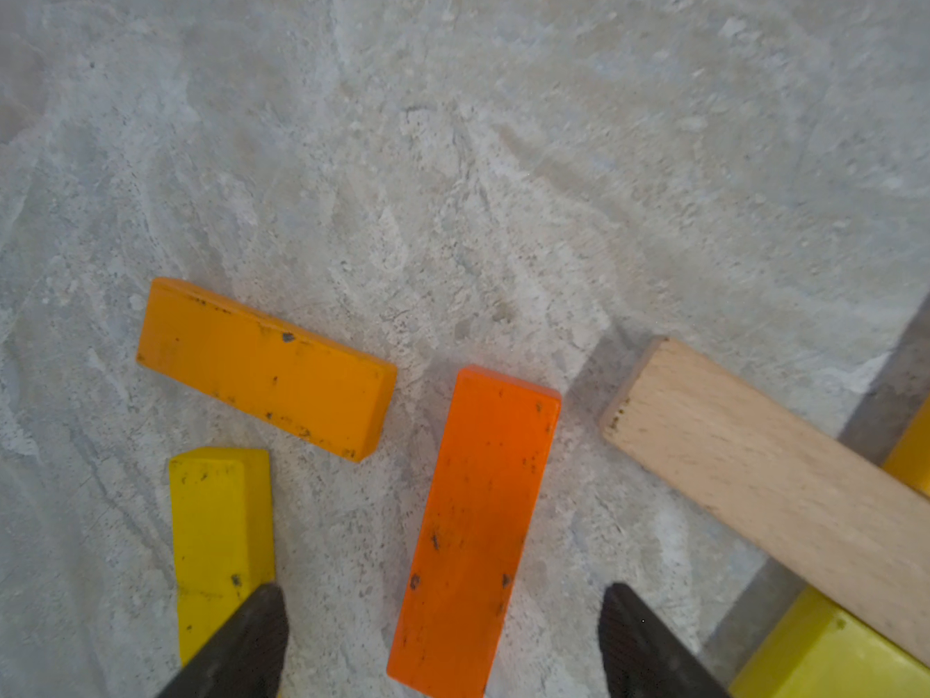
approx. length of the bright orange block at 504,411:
3.5 in
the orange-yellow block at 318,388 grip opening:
1.2 in
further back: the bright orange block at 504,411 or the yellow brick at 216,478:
the yellow brick
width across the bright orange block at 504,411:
1.1 in
